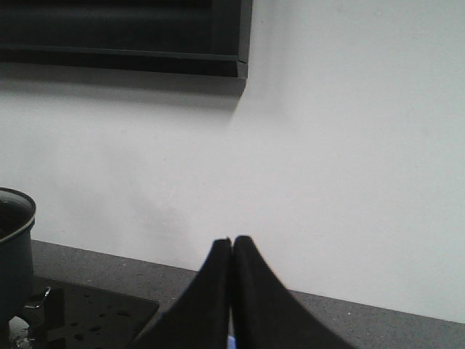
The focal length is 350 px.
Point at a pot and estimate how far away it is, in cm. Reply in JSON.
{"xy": [17, 205], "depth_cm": 38.6}
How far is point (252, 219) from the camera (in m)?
0.536
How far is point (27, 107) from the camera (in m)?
0.586
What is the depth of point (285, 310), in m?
0.073
